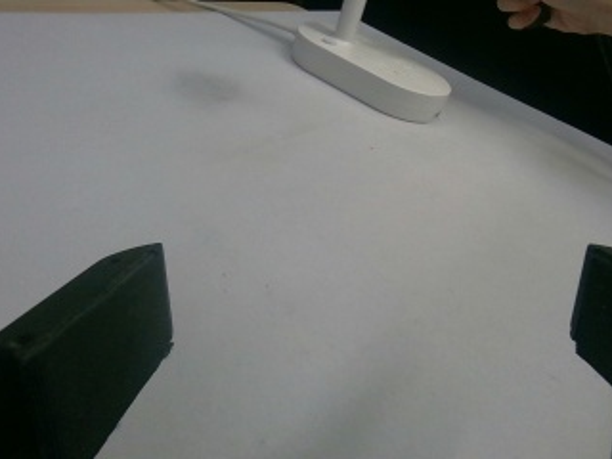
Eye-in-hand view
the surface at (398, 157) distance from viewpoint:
337 mm
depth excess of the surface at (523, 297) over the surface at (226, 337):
66 mm
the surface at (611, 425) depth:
189 mm
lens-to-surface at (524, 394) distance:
190 mm
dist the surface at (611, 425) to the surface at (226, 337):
187 mm
